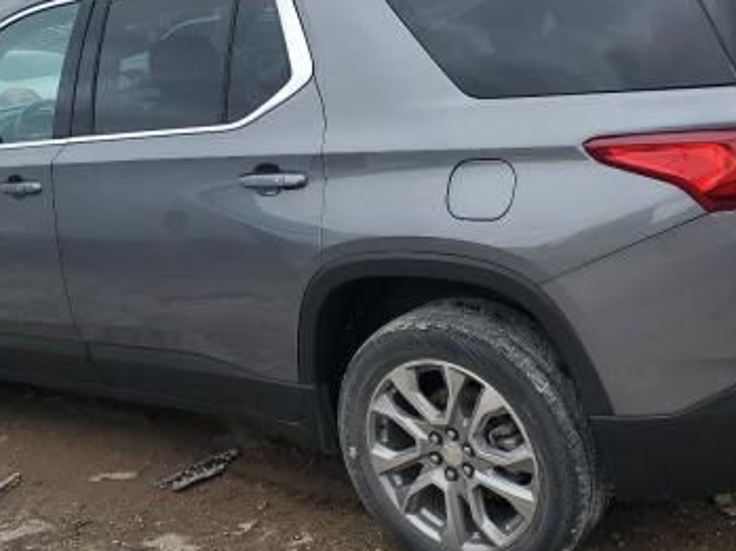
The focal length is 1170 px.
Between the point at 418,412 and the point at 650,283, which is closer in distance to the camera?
the point at 650,283

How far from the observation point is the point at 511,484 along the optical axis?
304cm

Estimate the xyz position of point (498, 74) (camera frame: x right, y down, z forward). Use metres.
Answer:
(0.33, -0.50, 2.93)

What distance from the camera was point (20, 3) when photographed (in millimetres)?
4281

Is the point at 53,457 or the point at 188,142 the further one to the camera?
the point at 53,457

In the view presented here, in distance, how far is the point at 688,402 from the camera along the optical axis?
272 centimetres

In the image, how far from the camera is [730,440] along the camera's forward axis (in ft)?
8.94

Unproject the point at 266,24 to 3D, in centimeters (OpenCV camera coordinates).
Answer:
(-30, -74, 343)

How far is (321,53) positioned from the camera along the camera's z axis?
327 cm

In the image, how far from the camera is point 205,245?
11.5 feet

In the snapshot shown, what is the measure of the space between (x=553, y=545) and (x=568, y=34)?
129cm

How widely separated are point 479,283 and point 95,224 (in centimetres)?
147

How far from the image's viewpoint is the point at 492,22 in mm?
2987

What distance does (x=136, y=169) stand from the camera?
367cm

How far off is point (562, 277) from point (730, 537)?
3.66 ft

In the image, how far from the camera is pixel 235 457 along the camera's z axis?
4.31 meters

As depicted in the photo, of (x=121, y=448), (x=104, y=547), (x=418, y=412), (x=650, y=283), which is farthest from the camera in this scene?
(x=121, y=448)

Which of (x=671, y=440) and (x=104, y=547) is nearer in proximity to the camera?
(x=671, y=440)

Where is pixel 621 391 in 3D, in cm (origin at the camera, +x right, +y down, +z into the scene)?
(60, 28, 279)

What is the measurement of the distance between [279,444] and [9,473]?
1027 mm

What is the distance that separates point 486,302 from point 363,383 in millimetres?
420

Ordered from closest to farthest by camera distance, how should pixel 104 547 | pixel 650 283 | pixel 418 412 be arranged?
1. pixel 650 283
2. pixel 418 412
3. pixel 104 547

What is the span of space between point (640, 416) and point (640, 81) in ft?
2.60
